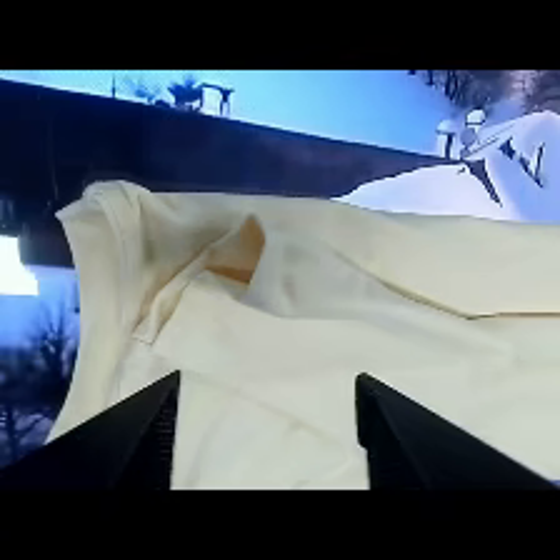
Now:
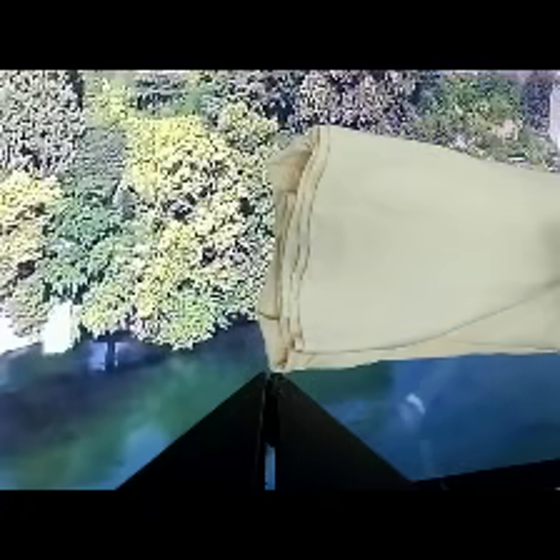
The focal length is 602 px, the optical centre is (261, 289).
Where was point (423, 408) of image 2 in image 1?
out of view
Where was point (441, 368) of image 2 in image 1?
out of view
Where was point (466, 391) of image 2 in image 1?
out of view
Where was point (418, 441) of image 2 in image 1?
out of view
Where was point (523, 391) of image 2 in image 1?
out of view
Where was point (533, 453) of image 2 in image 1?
out of view
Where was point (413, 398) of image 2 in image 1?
out of view
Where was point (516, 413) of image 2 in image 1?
out of view
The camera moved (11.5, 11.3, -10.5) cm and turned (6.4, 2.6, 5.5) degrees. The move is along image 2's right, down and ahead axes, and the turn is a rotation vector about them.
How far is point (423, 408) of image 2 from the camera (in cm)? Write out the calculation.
In image 1: out of view, so can't triangulate
Depth by eye: about 56.6 cm
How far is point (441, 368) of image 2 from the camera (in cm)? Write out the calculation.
In image 1: out of view, so can't triangulate
Depth by eye: about 56.6 cm
